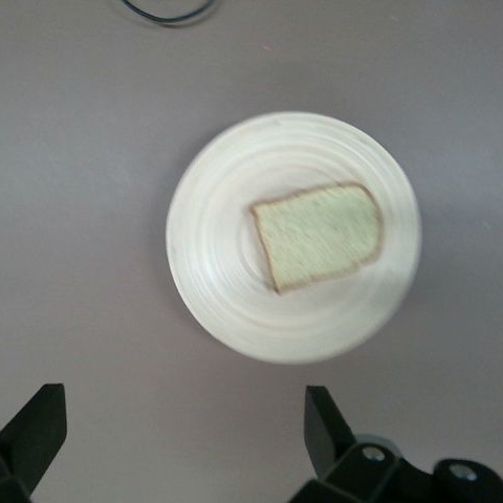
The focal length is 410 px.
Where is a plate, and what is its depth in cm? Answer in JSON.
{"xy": [271, 156], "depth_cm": 49.3}
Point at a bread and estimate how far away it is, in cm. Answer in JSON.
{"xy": [320, 233], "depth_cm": 49.5}
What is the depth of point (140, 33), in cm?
49.6
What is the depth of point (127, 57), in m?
0.50
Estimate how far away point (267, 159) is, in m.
0.49
